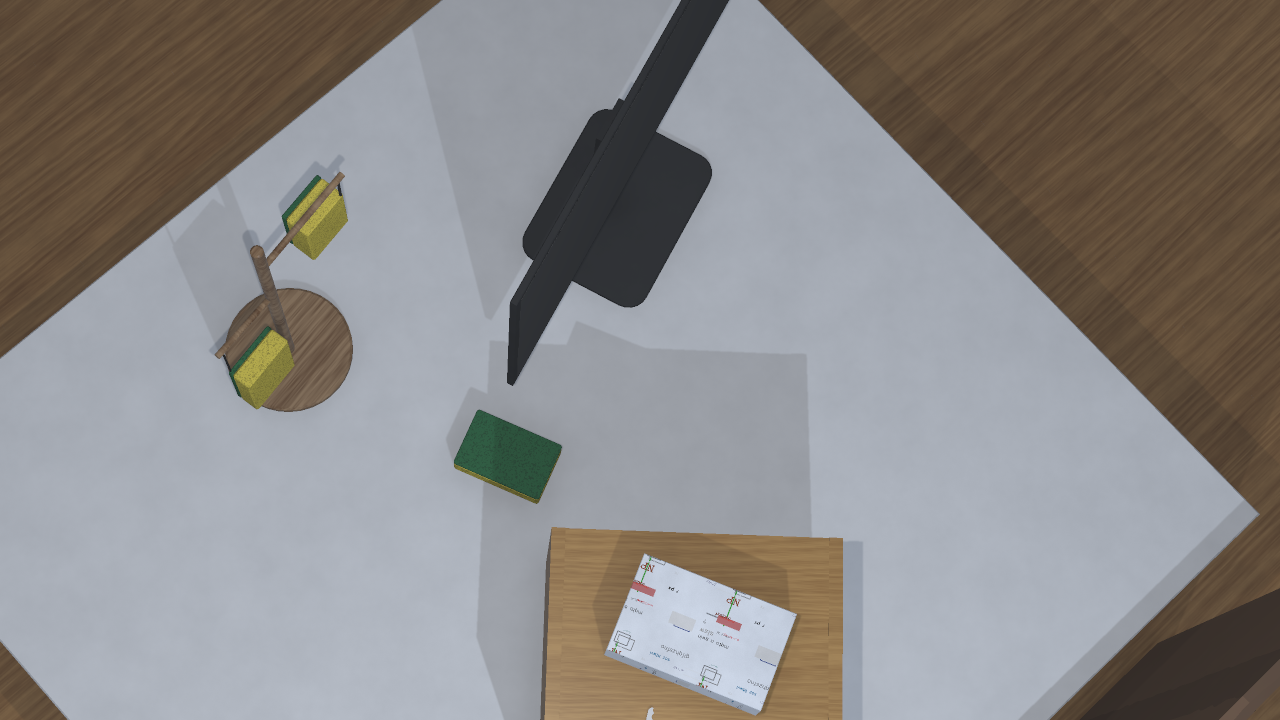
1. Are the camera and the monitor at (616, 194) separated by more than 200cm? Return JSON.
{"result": true}
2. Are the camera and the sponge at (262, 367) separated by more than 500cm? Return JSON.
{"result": false}
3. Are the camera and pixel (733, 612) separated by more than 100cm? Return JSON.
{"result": true}
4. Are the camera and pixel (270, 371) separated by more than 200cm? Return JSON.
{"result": true}
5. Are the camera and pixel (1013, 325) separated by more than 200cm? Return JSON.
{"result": true}
